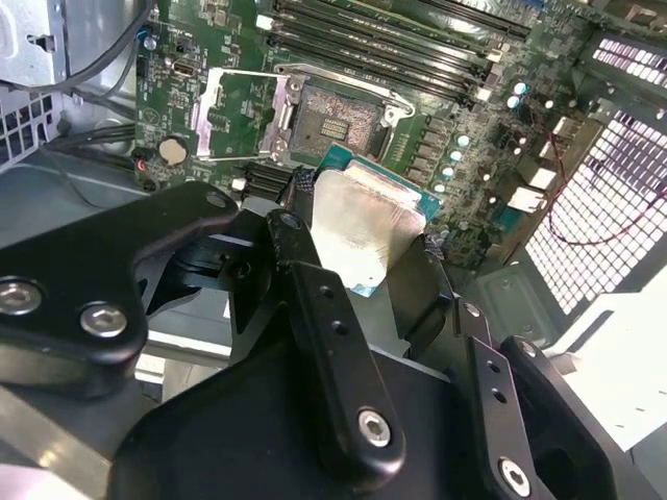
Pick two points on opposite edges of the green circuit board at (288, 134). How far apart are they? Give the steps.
Physical size ≈ 30.1 cm
Endpoints: (137, 134), (543, 134)
Apparent size = 543 - 137 = 406 px
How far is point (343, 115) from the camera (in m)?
0.295
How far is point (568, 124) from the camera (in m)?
0.282
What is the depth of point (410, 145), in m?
0.310
